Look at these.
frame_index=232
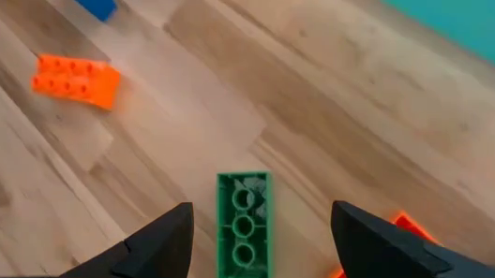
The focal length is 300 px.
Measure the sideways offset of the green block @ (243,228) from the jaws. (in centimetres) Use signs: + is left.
0.7
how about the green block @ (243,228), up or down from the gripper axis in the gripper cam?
down
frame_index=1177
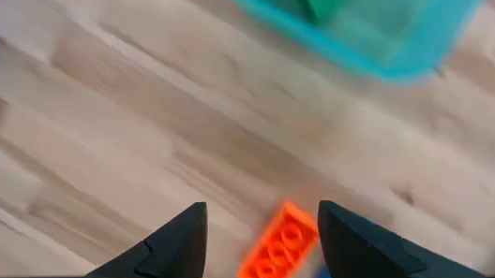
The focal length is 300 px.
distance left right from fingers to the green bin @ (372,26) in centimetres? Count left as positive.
-8.1
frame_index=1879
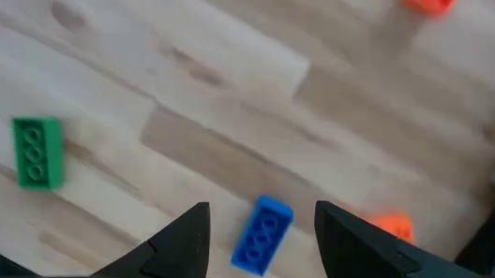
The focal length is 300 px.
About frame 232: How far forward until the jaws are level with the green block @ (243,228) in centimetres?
7.0
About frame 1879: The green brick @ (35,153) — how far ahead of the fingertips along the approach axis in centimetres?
15.6
